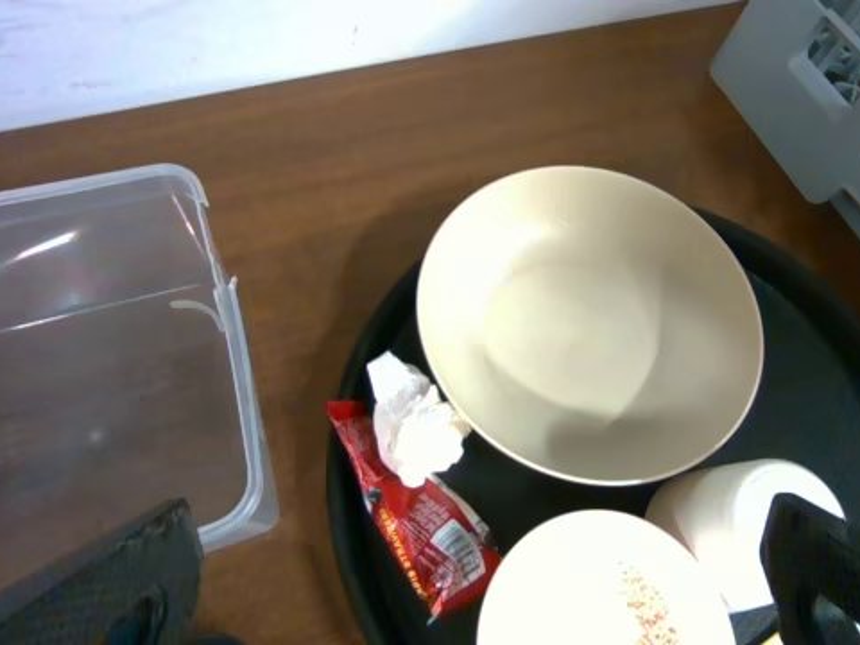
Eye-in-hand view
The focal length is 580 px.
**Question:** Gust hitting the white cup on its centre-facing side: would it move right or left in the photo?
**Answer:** Right

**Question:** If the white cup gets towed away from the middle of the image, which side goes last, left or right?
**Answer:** Left

